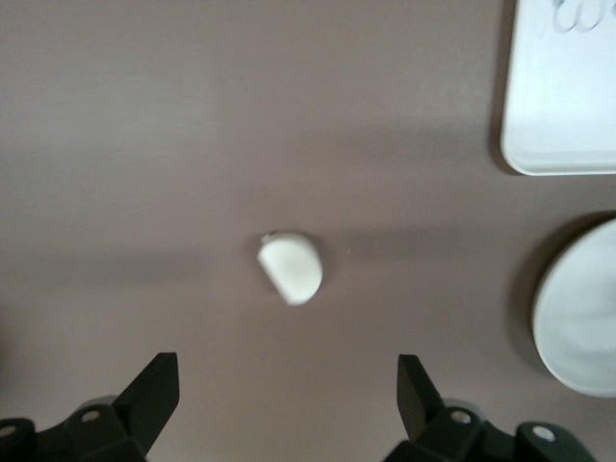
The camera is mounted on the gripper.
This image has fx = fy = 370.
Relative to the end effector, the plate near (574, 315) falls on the right.
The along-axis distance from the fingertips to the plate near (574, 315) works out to 23 centimetres.
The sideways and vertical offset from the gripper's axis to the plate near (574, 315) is 29 centimetres right and 4 centimetres down.
